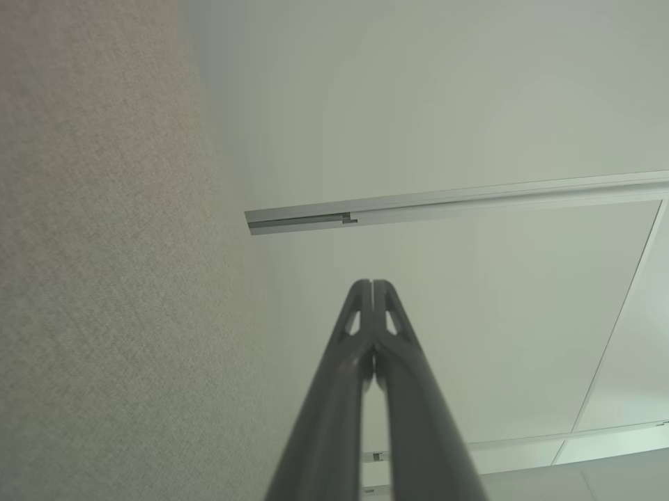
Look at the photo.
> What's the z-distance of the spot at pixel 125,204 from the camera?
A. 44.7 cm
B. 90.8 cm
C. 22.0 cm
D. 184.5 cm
C.
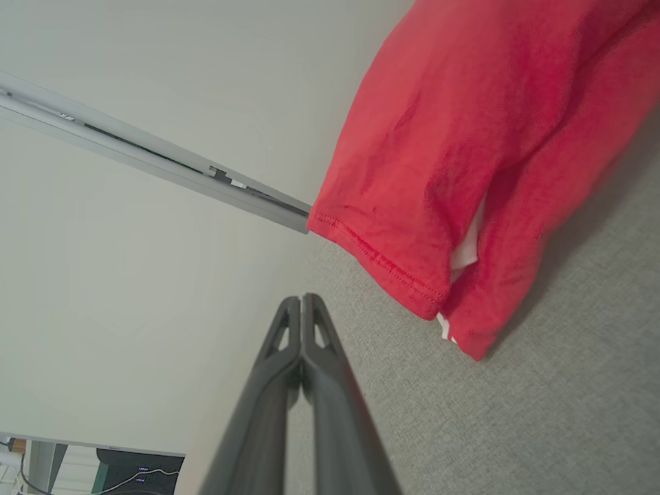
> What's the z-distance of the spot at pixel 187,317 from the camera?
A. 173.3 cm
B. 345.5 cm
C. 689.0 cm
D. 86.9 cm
D.
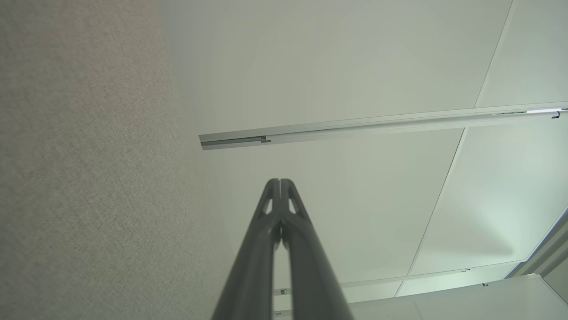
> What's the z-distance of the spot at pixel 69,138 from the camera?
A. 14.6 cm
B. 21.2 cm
A.
